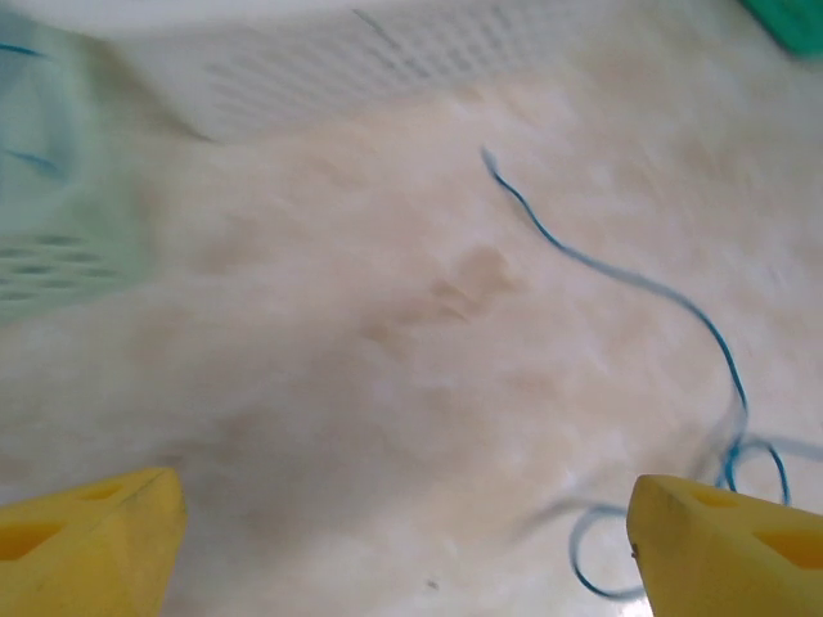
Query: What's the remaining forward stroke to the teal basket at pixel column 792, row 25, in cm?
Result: 27.3 cm forward.
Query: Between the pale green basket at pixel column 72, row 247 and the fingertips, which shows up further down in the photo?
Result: In the photo, the fingertips appear further down.
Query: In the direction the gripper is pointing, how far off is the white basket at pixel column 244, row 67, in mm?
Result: Estimated 144 mm.
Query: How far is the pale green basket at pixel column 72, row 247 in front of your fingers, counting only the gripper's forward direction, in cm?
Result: Still 13.3 cm.
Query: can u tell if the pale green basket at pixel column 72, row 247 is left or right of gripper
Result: It's left for the pale green basket at pixel column 72, row 247.
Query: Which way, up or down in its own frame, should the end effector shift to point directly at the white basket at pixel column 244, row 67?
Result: In the gripper's own frame, the vertical direction toward the white basket at pixel column 244, row 67 is up.
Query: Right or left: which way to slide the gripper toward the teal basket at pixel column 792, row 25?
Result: My answer: right.
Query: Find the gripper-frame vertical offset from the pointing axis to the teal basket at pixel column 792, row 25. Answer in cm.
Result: The gripper's vertical error to the teal basket at pixel column 792, row 25, expressed in its own frame, is 9.5 cm up.
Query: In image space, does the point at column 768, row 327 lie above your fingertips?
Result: Yes.
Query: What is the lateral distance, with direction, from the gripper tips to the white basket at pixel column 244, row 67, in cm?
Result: Roughly 6.2 cm to the left.
